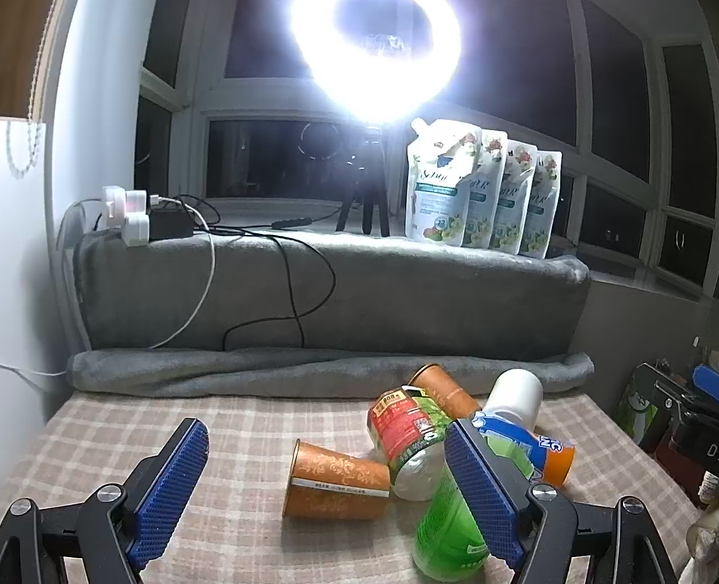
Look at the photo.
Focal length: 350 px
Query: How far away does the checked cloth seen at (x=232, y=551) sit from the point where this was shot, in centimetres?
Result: 20.3 centimetres
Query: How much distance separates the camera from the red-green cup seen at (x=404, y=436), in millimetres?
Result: 277 millimetres
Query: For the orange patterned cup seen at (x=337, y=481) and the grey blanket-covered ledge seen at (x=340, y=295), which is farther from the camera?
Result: the grey blanket-covered ledge
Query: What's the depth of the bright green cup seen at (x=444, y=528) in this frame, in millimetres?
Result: 190 millimetres
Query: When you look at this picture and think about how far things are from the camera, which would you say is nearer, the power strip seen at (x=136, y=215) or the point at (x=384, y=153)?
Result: the power strip seen at (x=136, y=215)
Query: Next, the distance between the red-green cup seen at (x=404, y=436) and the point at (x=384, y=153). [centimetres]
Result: 40.9 centimetres
